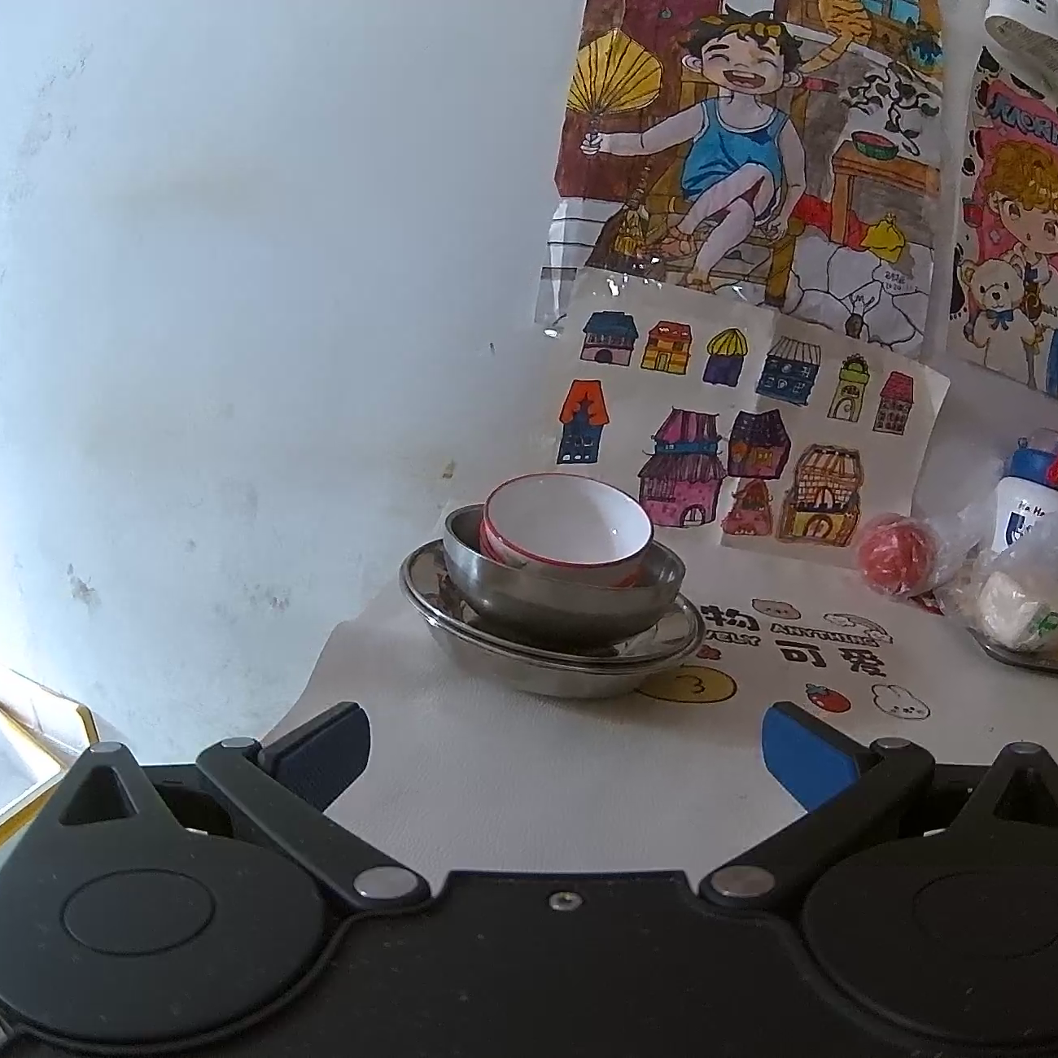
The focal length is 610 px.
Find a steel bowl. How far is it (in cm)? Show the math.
Location: (552, 611)
Endpoints: (445, 561), (670, 608)
Apparent span = √((670 - 445)² + (608 - 561)²) = 230 px
Physical span ≈ 11.2 cm
Distance from the camera = focal length · physical span / apparent span = 610 · 11.2 / 230 = 29.7 cm
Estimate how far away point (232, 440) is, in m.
0.570
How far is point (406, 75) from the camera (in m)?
0.437
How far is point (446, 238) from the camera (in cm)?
49.5
